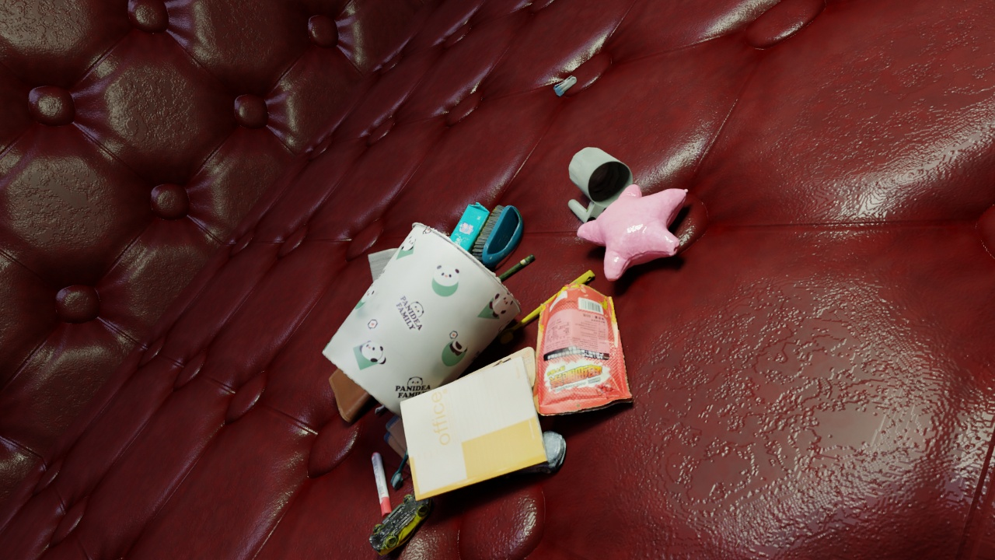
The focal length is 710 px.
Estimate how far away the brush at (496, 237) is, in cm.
136.9
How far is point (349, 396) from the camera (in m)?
1.330
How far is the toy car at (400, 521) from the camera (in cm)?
102.5
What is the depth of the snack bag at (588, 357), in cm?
99.1
